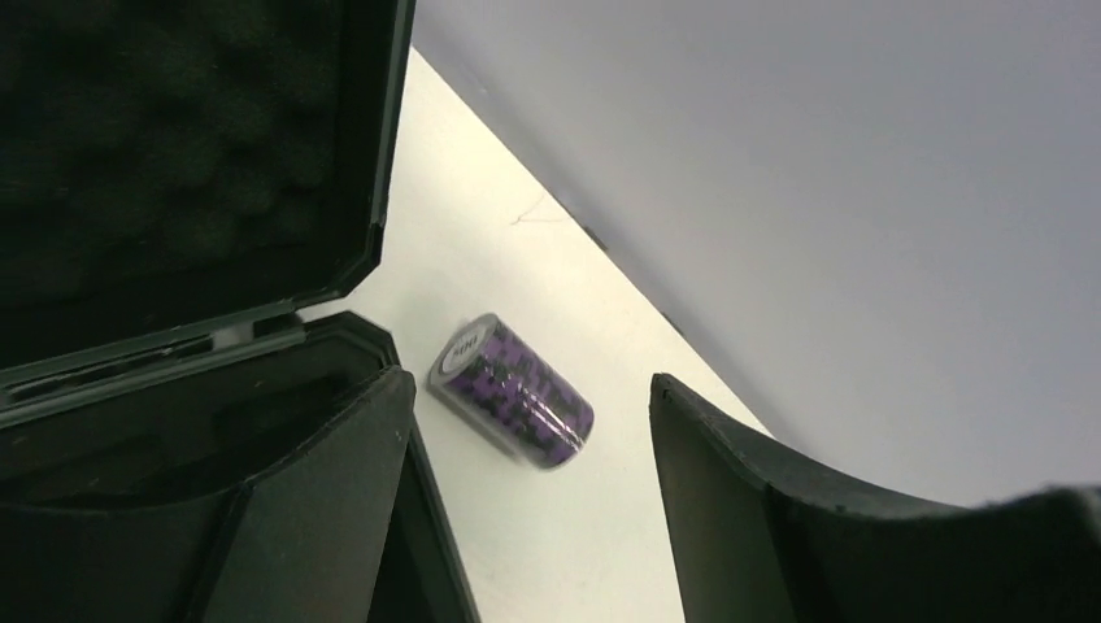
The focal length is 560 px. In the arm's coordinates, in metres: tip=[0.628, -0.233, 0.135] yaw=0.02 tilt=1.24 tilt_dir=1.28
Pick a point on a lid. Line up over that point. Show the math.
Lid: pixel (200, 113)
Going straight down, the gripper lands at: (364, 404)
Offset right in the image ~ -0.081 m
Offset up in the image ~ 0.058 m
Image right, in the arm's axes = (cos(yaw), sin(yaw)) = (cos(0.02), sin(0.02)) = (1.000, 0.020)
Image up, in the arm's axes = (-sin(yaw), cos(yaw)) = (-0.020, 1.000)
Move = offset right * image right + offset up * image up = -0.081 * (1.000, 0.020) + 0.058 * (-0.020, 1.000) = (-0.082, 0.056) m
New position = tip + move = (0.628, -0.233) + (-0.082, 0.056) = (0.546, -0.177) m
Distance to move = sqrt((-0.082)**2 + 0.056**2) = 0.099 m
Lined up before the move (within 0.02 m)? 0.099 >= 0.02, so no
